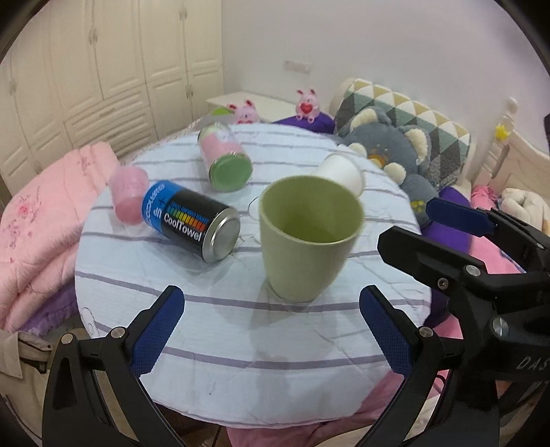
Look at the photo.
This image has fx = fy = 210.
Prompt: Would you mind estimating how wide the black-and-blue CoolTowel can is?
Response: Around 5.7 cm

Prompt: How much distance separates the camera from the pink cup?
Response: Around 23.3 cm

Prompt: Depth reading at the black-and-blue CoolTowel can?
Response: Around 19.5 cm

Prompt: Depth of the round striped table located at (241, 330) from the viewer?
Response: Around 17.8 cm

